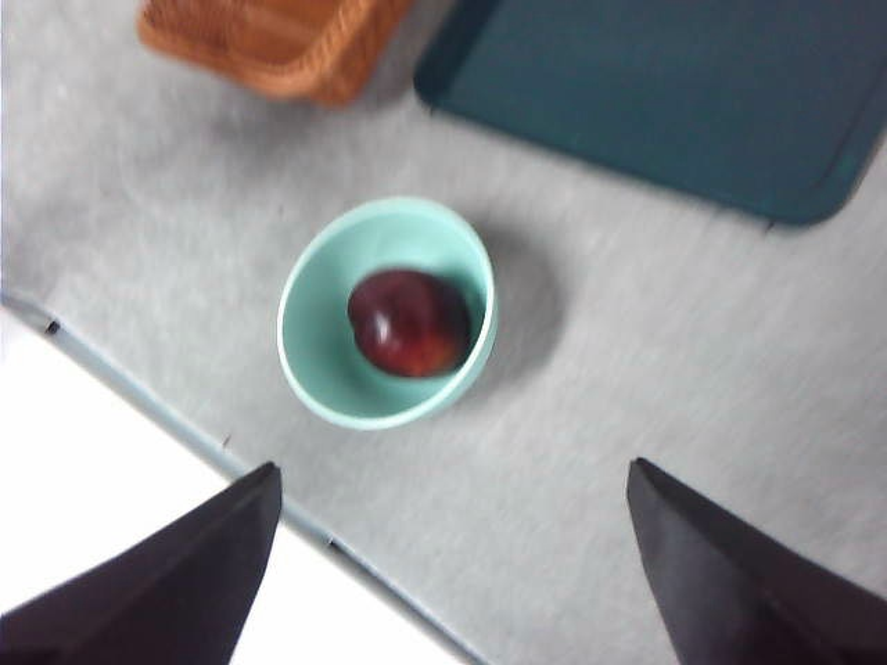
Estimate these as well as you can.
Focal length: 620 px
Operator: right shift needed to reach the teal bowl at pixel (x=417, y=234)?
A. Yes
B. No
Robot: B.
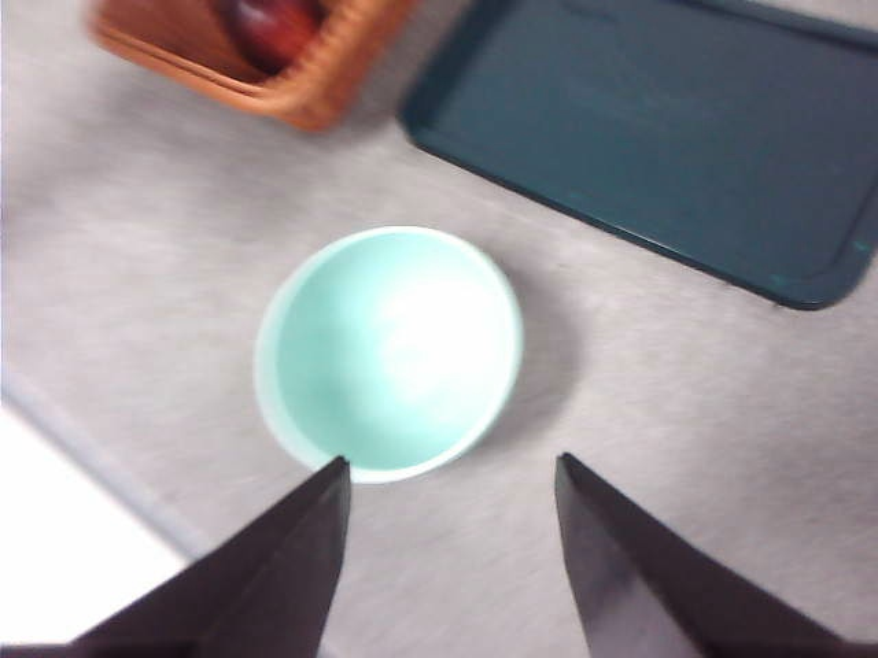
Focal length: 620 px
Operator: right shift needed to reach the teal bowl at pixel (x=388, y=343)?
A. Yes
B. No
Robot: B.
